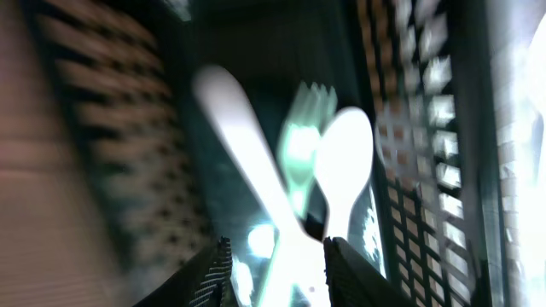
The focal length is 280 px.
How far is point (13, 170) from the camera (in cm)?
16.6
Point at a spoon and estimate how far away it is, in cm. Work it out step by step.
Location: (344, 160)
Endpoints: (315, 167), (369, 176)
Apparent size = sqrt((369 - 315)^2 + (176 - 167)^2) = 55 px
Actual size: about 3.2 cm
Depth = focal length * actual size / apparent size = 280 * 3.2 / 55 = 16.3 cm
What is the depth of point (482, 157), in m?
0.089
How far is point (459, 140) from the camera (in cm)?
9.6
